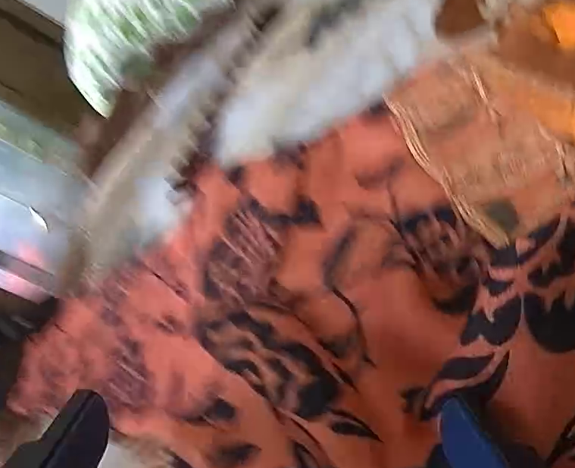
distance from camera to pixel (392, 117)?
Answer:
22.5cm
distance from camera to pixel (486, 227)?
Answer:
16.1cm
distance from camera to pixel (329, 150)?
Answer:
24.1cm
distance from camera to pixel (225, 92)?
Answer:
37.9cm
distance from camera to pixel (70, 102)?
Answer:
92.7cm
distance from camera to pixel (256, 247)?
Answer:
24.1cm
